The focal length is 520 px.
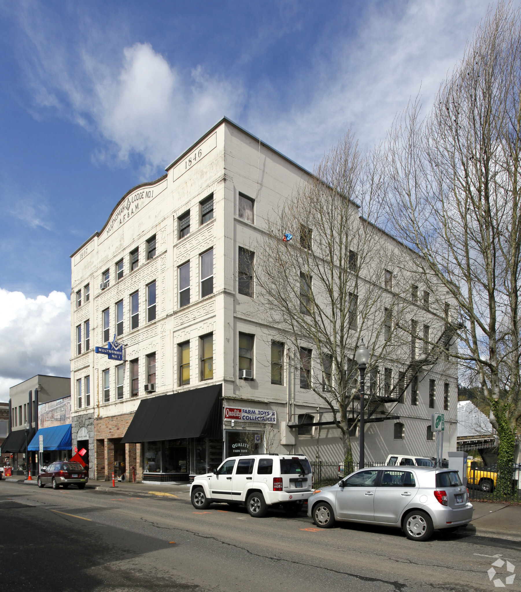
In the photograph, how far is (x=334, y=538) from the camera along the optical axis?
34.9ft

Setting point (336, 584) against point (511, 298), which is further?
point (511, 298)

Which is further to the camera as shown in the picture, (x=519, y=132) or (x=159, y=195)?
(x=159, y=195)

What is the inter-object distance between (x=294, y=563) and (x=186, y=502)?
445 inches

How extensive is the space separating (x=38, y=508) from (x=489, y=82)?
63.7ft

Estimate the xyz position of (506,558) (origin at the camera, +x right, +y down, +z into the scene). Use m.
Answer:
(4.31, 4.59, 9.05)

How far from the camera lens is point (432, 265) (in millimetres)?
17109

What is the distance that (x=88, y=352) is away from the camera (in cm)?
3597

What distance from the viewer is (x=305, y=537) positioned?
35.4ft

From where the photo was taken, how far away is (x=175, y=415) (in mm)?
23688

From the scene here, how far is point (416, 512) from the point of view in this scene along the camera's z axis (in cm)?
1050

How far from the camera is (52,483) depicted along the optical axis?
26.9m

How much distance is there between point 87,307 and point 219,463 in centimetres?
1870

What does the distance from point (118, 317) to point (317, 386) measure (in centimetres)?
1401

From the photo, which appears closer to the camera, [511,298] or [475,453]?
[511,298]

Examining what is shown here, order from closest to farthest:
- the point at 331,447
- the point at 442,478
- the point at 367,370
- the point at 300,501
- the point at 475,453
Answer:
1. the point at 442,478
2. the point at 300,501
3. the point at 367,370
4. the point at 331,447
5. the point at 475,453

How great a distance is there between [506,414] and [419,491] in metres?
7.89

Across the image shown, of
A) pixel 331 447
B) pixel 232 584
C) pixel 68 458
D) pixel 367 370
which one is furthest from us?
pixel 68 458

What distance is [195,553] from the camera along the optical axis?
893 cm

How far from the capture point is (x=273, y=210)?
83.5 ft

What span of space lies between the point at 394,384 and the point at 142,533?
2080 centimetres

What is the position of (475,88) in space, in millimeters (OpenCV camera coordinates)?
(6823, -6594, 16406)

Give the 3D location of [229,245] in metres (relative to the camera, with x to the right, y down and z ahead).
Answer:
(-1.39, -2.27, 23.17)
